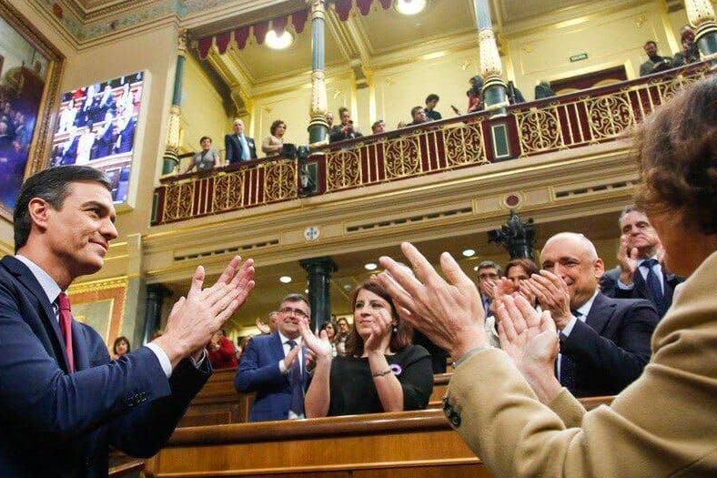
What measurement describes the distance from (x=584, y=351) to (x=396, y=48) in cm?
1025

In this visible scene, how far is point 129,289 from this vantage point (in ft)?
26.5

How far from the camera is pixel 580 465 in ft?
2.58

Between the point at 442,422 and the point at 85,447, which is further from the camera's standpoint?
the point at 442,422

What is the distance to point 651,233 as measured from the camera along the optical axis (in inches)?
124

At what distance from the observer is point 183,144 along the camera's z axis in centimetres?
997

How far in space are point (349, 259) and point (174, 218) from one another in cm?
241

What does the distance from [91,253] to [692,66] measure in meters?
7.08

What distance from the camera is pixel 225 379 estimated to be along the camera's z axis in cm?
587

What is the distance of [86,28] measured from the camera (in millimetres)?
10117

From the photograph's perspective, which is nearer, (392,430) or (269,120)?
(392,430)

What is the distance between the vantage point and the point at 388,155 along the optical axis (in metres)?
7.94

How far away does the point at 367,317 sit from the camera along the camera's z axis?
2.43 meters

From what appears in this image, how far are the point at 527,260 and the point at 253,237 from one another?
5092 millimetres

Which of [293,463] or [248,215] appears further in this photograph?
[248,215]

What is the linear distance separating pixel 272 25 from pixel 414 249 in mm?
9281

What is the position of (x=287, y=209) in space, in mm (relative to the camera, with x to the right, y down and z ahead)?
(-882, -358, 7906)

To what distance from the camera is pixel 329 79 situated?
1171cm

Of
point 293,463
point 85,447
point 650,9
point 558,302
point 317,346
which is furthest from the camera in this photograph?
point 650,9

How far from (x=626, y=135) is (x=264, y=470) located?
1.42m

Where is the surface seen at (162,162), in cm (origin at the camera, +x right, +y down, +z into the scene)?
(-275, -107, 886)

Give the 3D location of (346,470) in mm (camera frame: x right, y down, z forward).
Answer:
(-41, 694, 1984)

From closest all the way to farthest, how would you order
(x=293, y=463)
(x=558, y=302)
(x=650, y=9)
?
(x=558, y=302) → (x=293, y=463) → (x=650, y=9)
